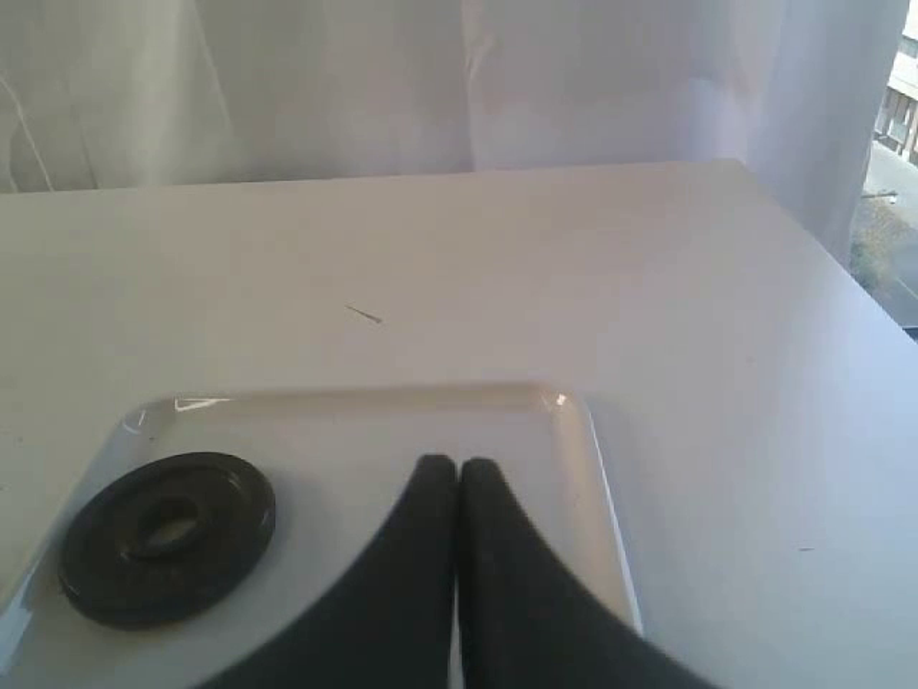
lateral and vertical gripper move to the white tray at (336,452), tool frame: left by 0.060 m; down by 0.126 m
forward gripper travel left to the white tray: 0.221 m
